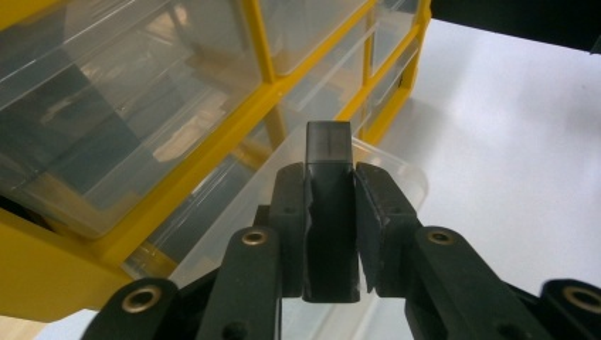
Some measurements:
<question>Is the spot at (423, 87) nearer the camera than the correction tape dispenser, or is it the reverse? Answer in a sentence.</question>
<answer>I don't see a correction tape dispenser.</answer>
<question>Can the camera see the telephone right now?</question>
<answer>No.</answer>
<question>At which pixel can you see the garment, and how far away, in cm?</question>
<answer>I can't tell, because I don't see any garment.</answer>
